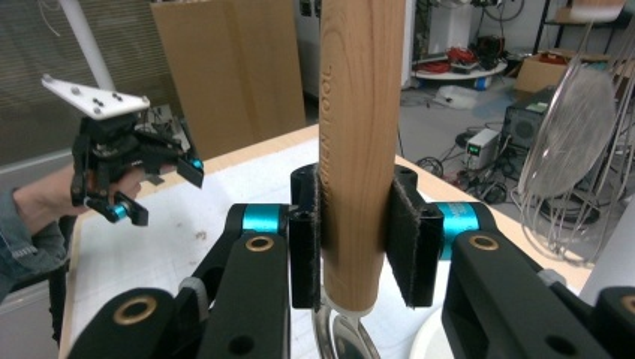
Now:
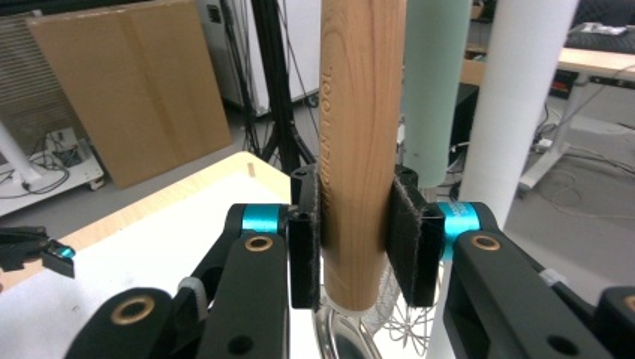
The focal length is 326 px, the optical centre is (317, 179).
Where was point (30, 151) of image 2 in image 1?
[133, 122]
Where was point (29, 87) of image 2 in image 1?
[140, 66]
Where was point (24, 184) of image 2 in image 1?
hidden
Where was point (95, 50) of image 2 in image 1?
[199, 32]
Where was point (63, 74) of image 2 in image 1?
[171, 51]
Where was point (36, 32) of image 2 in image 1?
[156, 13]
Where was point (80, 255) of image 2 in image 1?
[183, 185]
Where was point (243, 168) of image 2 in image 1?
hidden
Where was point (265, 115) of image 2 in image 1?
hidden
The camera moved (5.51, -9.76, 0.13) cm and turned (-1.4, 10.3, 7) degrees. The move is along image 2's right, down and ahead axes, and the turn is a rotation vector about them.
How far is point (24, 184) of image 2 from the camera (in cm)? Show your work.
In image 1: hidden, so can't triangulate
Depth ≈ 184.7 cm
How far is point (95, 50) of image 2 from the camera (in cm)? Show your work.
In image 1: (199, 32)
Lens distortion: small
With the camera's turn undone = (199, 32) rotated by (1.4, -10.3, -7) degrees = (105, 29)
Parallax in y = 29 − 50 = -21 px
Pixels from centre = 29 − 179 = -150 px
Depth = (focal length × move down − pixels from centre × move ahead) ÷ parallax = (326 × (-9.76) − (-150) × 0.13) ÷ (-21) = (-3181.76 − (-19.5)) ÷ (-21) = -3162.26 ÷ (-21) = 150.6 cm
